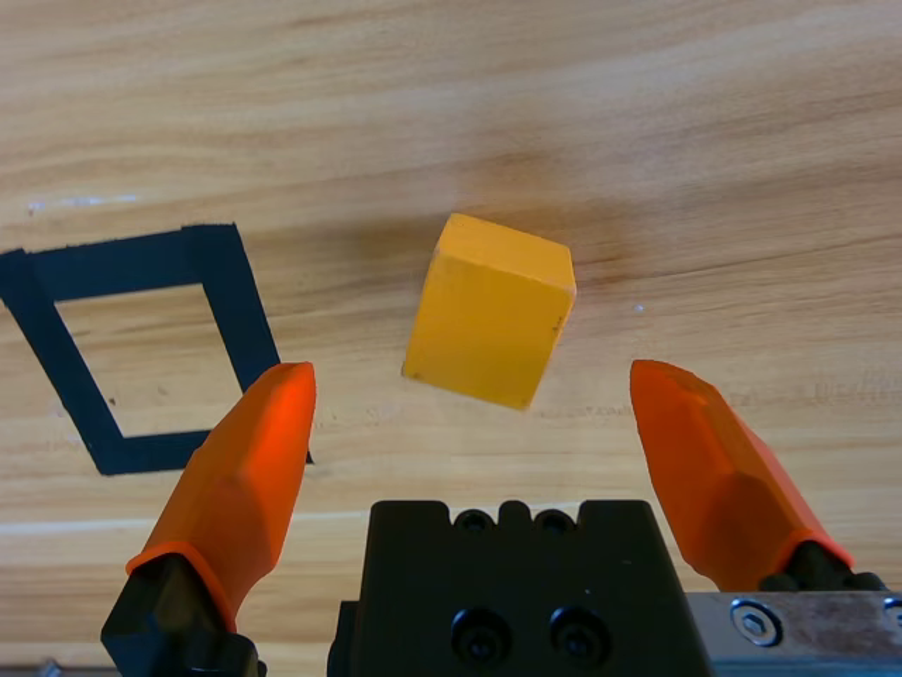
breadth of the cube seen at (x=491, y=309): 3.8 cm
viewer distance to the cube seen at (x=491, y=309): 14.6 cm
